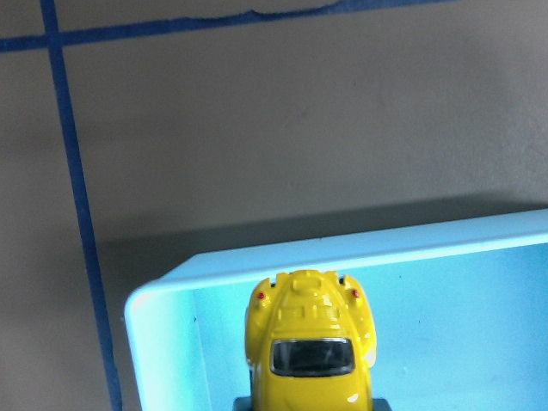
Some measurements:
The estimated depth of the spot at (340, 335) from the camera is 13 cm.
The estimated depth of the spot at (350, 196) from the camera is 29 cm.
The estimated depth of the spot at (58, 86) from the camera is 28 cm.
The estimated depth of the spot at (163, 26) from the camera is 28 cm.
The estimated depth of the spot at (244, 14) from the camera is 28 cm.
